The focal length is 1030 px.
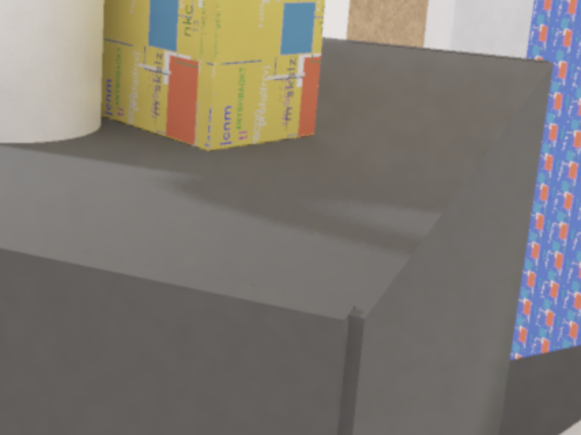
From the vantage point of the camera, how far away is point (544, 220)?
6.568 ft

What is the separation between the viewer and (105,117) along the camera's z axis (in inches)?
16.05

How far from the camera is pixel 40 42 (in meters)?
0.35

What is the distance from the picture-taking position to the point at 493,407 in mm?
634

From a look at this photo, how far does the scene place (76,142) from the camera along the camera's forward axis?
14.37 inches

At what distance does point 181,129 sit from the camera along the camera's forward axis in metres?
0.37
